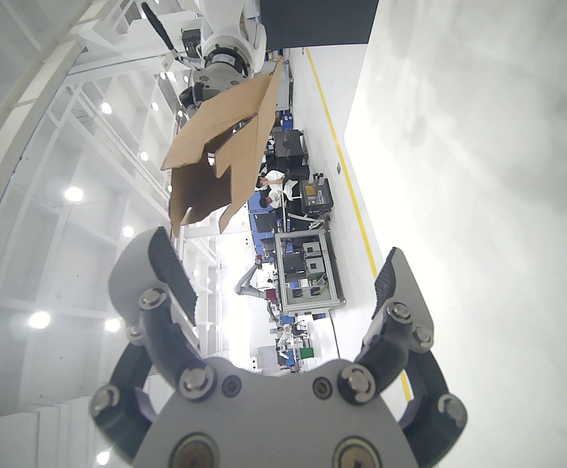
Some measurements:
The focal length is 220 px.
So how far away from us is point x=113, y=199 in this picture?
Looks like 533.1 cm.

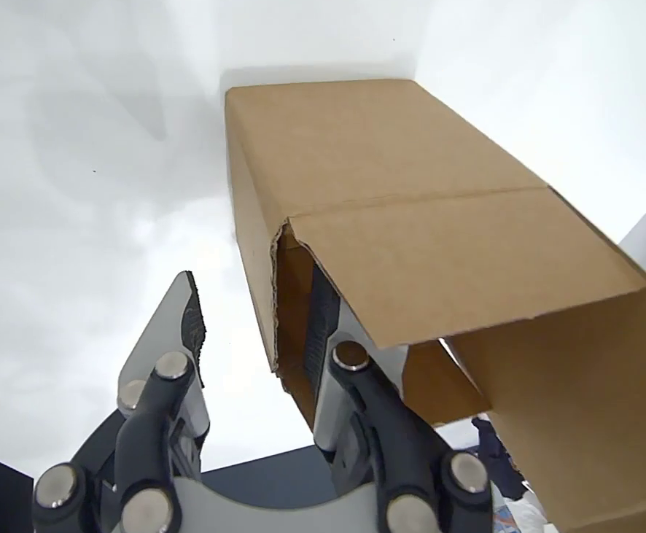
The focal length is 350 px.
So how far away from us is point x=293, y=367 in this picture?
Looks like 14.5 cm.

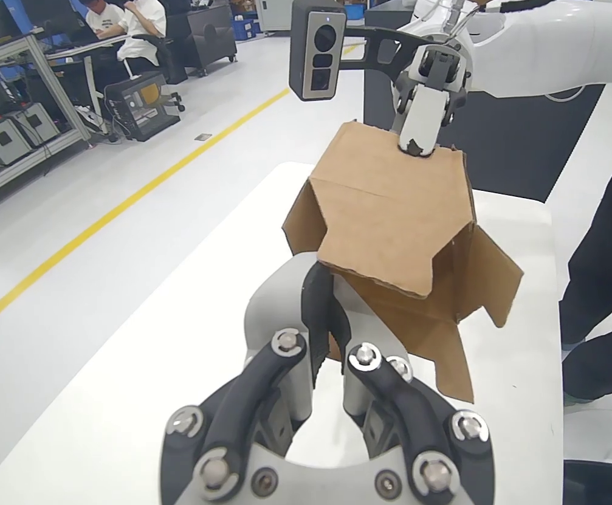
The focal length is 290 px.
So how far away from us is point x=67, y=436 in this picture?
Looks like 34.4 cm.

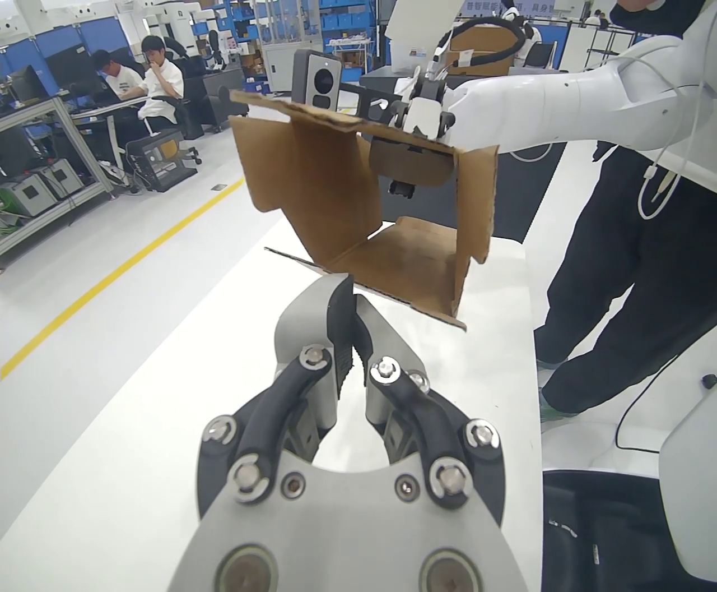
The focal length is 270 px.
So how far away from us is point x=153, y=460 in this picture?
Looks like 33.9 cm.

